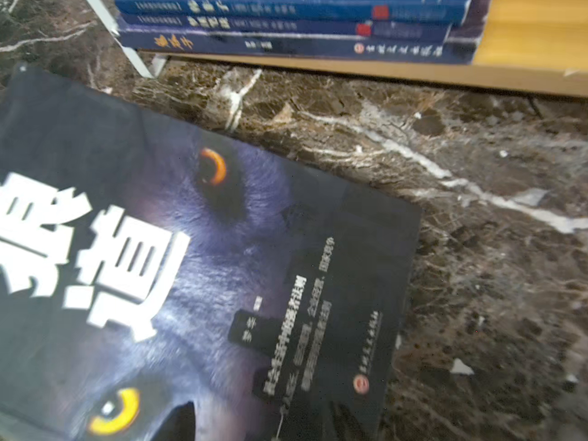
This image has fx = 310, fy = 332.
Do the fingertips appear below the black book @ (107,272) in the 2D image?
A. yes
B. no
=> A
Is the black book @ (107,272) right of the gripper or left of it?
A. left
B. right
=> A
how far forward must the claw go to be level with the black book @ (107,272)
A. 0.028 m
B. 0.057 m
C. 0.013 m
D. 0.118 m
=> B
